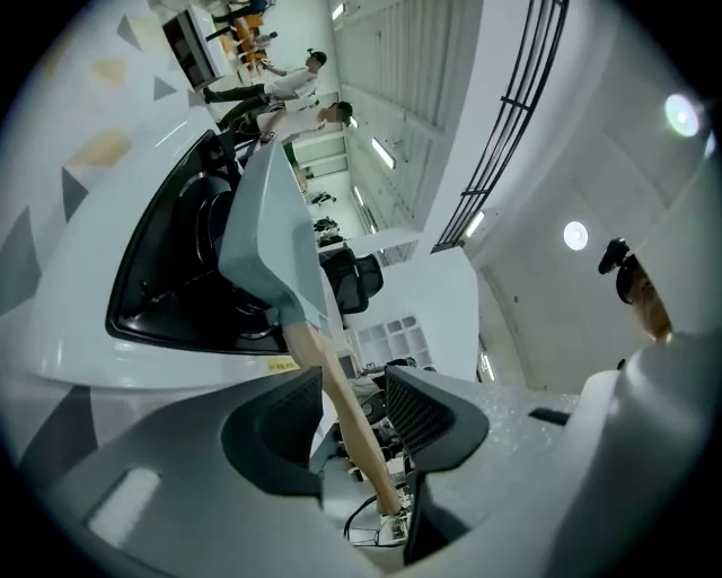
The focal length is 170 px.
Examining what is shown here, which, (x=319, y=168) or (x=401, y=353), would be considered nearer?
(x=401, y=353)

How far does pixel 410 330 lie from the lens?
2.93 metres

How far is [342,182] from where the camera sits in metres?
5.22

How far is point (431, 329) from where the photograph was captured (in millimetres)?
3009

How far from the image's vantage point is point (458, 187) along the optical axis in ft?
6.29

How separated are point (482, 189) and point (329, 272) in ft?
9.51

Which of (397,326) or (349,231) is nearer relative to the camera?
(397,326)

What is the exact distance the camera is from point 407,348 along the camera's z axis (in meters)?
2.85

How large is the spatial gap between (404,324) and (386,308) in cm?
45.0

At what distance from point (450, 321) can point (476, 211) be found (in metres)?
2.22

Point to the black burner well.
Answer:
(170, 282)

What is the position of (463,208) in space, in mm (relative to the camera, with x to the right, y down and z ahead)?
(1870, -1402, 2638)

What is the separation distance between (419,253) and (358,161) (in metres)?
3.61

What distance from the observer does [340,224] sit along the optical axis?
5.12 meters

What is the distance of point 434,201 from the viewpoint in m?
2.09

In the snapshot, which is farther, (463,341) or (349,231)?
(349,231)

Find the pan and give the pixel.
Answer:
[269,220]

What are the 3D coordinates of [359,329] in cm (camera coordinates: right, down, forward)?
(0.2, 78.5, 304.8)

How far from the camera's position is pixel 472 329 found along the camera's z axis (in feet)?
9.94

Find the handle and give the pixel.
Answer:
(327,368)
